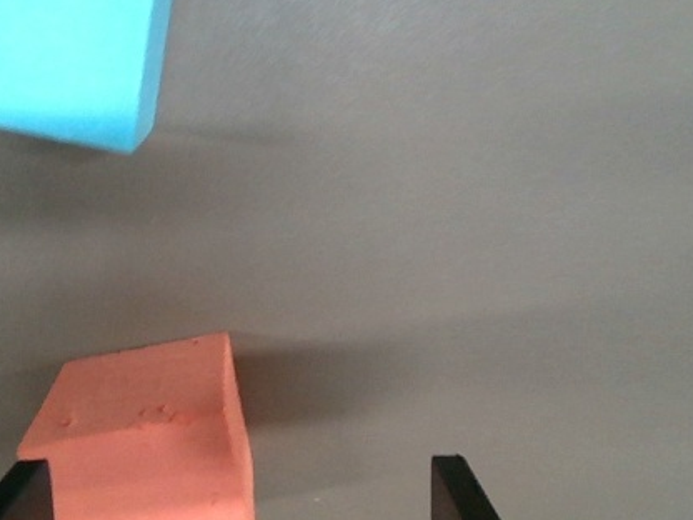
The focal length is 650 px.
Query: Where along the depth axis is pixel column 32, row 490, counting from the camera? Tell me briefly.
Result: The camera is separated from pixel column 32, row 490 by 134 mm.
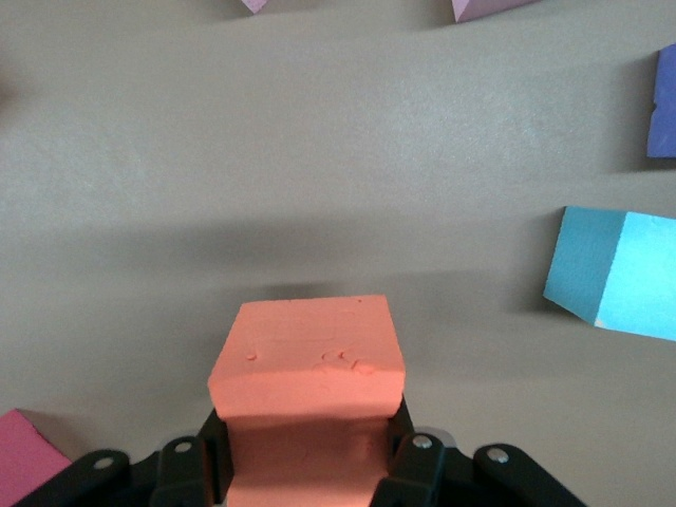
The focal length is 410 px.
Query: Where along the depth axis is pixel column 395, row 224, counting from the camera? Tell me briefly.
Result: The camera is separated from pixel column 395, row 224 by 256 mm.
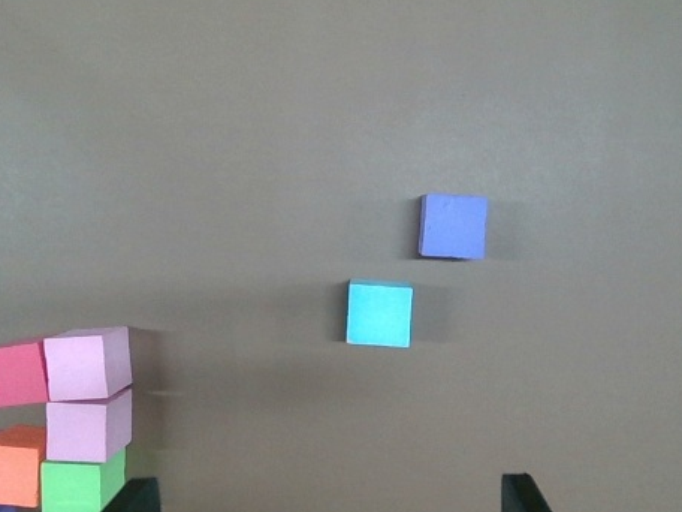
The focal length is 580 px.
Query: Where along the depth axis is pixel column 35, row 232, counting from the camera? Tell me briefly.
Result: The camera is separated from pixel column 35, row 232 by 634 mm.
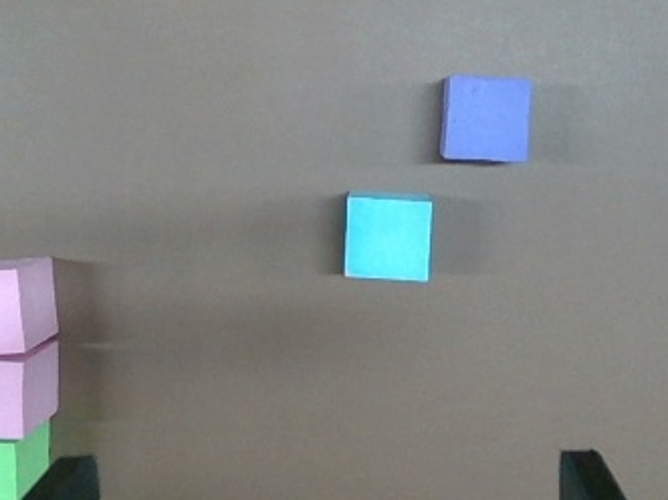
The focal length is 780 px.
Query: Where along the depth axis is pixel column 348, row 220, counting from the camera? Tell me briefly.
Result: The camera is separated from pixel column 348, row 220 by 565 mm.
